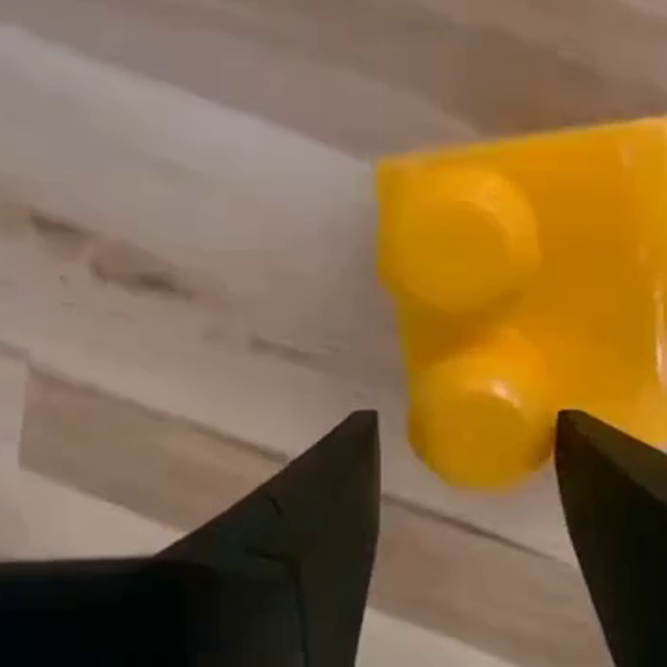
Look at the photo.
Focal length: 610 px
For alignment with the yellow block at x=549, y=290, would you move the gripper left or right?
Answer: right
How far ahead of the fingertips is the yellow block at x=549, y=290, measured along the gripper's pointing direction?
Answer: around 0.4 inches
